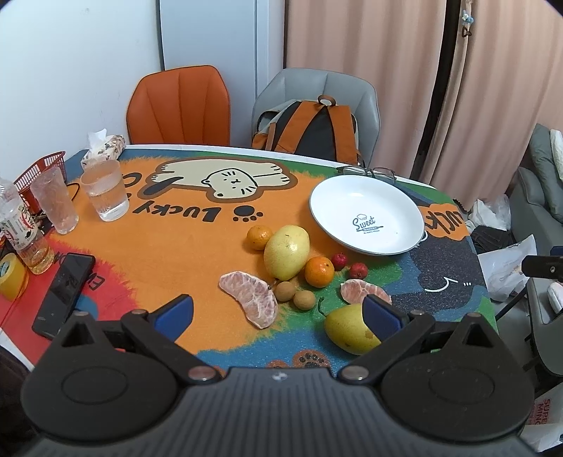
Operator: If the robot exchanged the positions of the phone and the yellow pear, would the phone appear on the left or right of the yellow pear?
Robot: right
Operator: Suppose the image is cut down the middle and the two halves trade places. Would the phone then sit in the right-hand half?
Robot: yes
